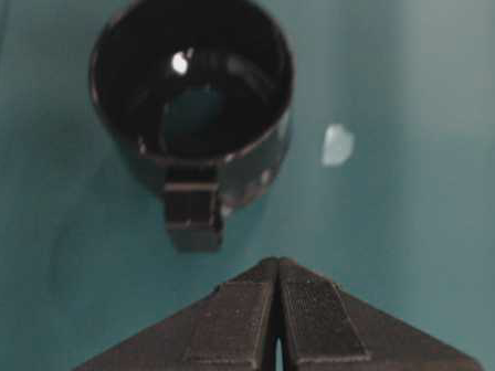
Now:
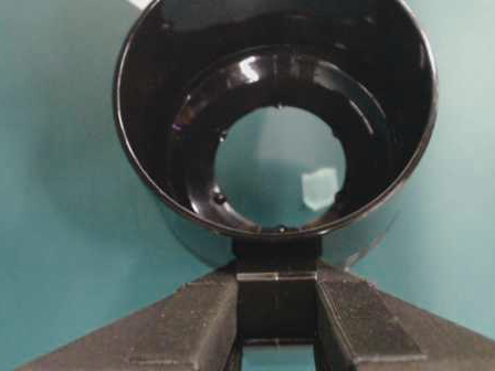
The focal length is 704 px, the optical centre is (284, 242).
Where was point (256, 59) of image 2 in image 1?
out of view
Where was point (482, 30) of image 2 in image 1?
out of view
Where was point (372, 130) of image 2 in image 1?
out of view
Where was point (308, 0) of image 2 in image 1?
out of view
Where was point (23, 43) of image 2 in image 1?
out of view
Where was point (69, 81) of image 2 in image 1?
out of view
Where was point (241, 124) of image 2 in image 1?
out of view
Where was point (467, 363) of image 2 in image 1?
on the gripper
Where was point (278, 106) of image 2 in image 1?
out of view
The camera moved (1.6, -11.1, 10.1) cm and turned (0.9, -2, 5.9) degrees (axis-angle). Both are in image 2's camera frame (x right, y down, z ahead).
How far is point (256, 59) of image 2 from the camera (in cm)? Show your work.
Same point in image 1: out of view, so can't triangulate
Depth by eye ≈ 19.0 cm
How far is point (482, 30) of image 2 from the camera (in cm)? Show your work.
Same point in image 1: out of view, so can't triangulate
Depth by eye ≈ 24.9 cm
